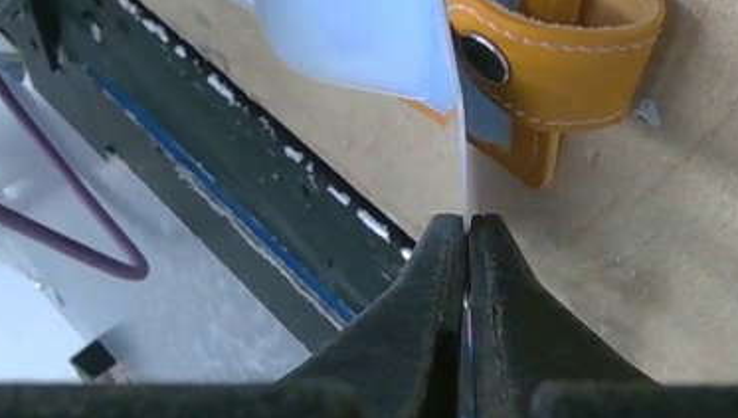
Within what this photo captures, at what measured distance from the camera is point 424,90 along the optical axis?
0.586ft

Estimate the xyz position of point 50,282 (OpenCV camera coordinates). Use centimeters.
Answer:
(-27.5, 6.2, 79.7)

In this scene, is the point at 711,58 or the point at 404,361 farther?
the point at 711,58

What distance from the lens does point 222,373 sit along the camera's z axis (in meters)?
0.49

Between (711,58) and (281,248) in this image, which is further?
(281,248)

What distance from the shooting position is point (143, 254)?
0.47 metres

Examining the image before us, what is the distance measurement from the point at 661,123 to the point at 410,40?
0.05 metres

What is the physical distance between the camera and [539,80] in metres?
0.13

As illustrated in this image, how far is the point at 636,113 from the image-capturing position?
5.91 inches

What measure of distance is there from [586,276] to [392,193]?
6.8 cm

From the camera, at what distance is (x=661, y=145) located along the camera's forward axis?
0.492 feet

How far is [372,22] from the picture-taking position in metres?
0.17

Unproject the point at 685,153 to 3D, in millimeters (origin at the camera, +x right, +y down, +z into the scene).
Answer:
(56, -10, 147)

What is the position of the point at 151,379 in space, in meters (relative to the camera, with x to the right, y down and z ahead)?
(-0.161, 0.126, 0.683)

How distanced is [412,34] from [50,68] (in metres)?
0.27

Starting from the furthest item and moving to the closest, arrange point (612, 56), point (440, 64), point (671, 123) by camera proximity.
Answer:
1. point (440, 64)
2. point (671, 123)
3. point (612, 56)

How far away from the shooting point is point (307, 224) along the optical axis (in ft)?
0.96

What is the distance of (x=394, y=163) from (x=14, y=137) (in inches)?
15.24

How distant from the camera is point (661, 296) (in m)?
0.17

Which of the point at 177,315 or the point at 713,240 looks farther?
the point at 177,315

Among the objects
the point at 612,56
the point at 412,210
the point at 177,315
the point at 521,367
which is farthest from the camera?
the point at 177,315

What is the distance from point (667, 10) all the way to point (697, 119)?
0.02 meters

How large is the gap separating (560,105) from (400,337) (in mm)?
56
